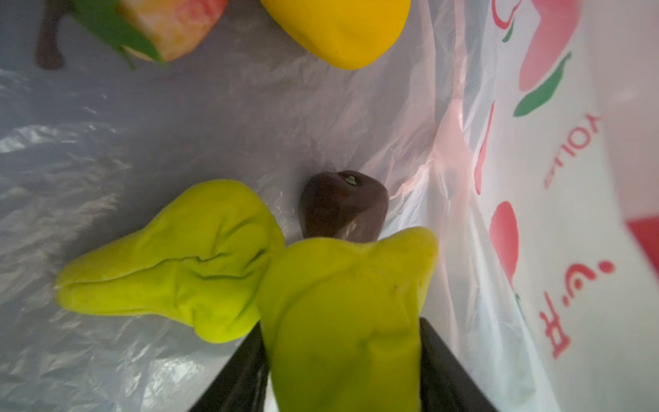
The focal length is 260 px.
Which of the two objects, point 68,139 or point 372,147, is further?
point 372,147

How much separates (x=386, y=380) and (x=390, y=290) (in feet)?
0.073

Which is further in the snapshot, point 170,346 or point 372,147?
point 372,147

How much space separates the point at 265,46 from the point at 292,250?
0.103 meters

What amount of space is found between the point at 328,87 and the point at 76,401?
0.691 feet

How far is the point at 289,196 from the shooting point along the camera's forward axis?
177 mm

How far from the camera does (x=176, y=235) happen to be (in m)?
0.105

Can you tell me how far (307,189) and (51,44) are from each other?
12.1cm

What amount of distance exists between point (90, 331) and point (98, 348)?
0.48 inches

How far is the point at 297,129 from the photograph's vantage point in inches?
6.35

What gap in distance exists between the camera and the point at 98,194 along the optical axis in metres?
0.113

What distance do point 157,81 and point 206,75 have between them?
0.066 ft

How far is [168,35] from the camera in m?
0.080

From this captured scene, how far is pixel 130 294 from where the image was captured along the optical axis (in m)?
0.105

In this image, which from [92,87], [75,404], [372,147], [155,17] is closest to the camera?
[155,17]

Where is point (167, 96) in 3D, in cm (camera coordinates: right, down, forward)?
(-7.1, -4.5, 11.4)

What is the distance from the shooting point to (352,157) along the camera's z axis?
0.201m

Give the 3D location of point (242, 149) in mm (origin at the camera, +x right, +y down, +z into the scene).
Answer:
(-48, -30, 144)

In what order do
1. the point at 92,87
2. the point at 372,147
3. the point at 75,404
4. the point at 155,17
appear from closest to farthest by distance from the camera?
the point at 155,17 < the point at 92,87 < the point at 75,404 < the point at 372,147

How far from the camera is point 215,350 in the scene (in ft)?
0.617

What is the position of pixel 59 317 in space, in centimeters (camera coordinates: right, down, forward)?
(-11.9, 4.6, 12.2)

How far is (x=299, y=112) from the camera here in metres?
0.158

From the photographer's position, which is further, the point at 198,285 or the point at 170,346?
the point at 170,346
